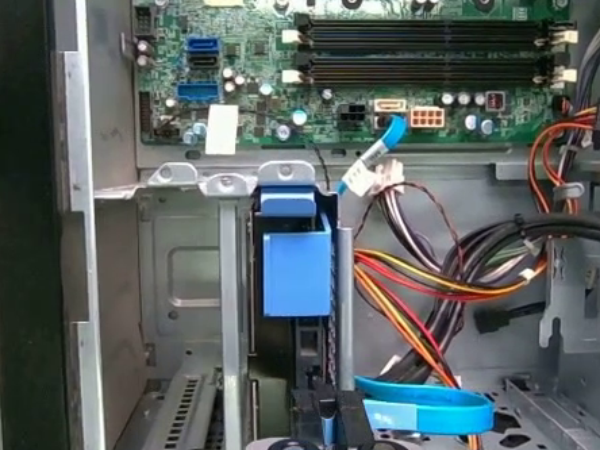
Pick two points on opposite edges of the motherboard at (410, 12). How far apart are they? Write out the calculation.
Real size ~ 24.3 cm
Edge pixels: (135, 12), (568, 12)
Size in pixels = 568 - 135 = 433 px
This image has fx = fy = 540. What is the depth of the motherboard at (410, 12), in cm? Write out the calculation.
Depth = focal length * real size / size in pixels = 540 * 24.3 / 433 = 30.3 cm
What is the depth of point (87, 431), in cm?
15.6
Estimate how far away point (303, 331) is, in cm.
17.2
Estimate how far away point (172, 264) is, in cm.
31.9
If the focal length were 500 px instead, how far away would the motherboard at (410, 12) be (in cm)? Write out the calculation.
Depth = focal length * real size / size in pixels = 500 * 24.3 / 433 = 28.1 cm
